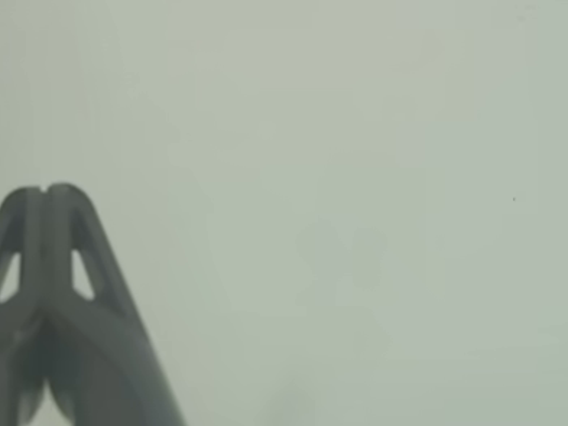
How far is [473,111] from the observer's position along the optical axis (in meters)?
0.740

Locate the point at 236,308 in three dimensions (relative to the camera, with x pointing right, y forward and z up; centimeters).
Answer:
(-5.7, 84.9, -11.1)

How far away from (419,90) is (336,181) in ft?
0.391

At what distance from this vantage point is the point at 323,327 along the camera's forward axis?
0.895m

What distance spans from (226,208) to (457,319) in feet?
1.097

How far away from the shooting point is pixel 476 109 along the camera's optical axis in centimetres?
73.8

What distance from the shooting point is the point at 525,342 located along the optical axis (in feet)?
3.084

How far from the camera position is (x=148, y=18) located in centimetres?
59.8

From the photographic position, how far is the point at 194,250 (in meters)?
0.778

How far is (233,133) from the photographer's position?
69.3cm

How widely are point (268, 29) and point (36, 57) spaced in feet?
0.676

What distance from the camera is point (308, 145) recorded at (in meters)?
0.721

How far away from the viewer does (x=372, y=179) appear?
2.516ft

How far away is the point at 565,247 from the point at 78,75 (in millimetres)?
568

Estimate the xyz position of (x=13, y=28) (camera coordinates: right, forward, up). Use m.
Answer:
(-0.229, 0.571, 0.161)

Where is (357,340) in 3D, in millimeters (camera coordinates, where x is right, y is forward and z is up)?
(81, 919, -151)
